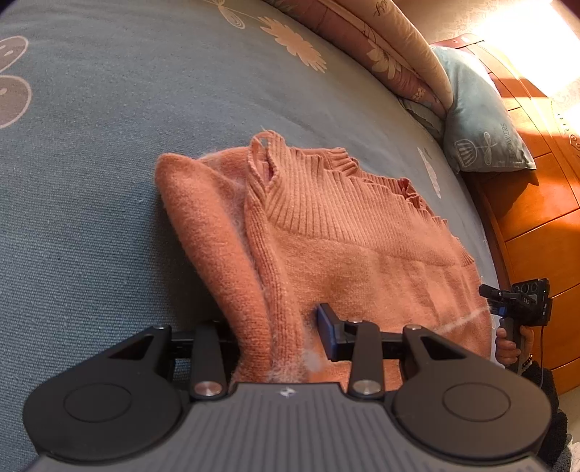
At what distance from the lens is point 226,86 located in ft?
0.685

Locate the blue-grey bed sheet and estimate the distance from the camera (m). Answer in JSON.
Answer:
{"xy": [90, 182], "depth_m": 0.113}

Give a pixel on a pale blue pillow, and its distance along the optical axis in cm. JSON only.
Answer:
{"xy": [478, 127], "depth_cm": 71.4}

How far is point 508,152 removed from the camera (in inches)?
27.09

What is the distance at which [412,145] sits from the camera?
0.535 metres

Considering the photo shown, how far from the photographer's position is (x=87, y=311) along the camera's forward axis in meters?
0.094

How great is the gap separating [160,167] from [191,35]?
20.7 centimetres

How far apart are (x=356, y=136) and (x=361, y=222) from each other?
179 mm

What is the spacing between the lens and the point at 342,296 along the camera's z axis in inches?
6.68

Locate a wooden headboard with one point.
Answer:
(536, 232)

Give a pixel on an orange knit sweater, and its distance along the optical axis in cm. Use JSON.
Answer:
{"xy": [362, 261], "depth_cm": 19.1}

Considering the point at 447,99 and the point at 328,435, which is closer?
the point at 328,435

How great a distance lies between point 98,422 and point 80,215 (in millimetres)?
104

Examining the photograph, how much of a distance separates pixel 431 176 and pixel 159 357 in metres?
0.620

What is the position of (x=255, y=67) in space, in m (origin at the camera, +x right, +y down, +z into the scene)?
(-0.036, -0.197, 0.253)

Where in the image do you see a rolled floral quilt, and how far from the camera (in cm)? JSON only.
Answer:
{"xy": [380, 47], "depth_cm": 56.3}

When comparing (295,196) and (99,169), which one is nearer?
(99,169)

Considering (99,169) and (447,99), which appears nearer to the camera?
(99,169)

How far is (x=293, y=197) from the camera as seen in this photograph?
0.183 meters

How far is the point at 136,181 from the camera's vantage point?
5.16 inches

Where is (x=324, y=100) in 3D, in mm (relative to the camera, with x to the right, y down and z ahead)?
(50, -194, 326)

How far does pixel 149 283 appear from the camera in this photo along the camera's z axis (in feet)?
0.391
